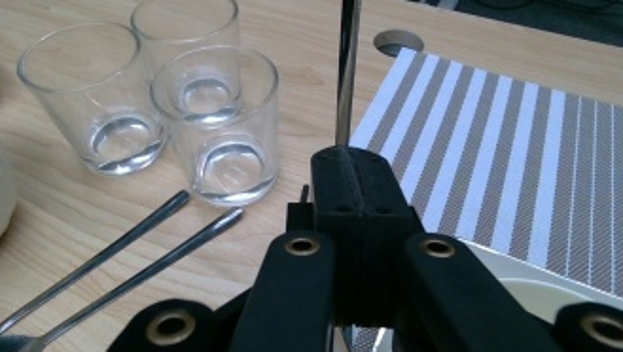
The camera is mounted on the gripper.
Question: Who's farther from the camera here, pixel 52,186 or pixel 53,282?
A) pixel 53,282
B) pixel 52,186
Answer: B

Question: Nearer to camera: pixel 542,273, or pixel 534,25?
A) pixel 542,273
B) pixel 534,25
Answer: A

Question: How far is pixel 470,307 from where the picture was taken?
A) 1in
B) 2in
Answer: B

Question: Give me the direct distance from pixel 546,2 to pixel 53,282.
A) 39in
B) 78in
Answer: B

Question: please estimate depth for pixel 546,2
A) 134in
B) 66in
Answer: B

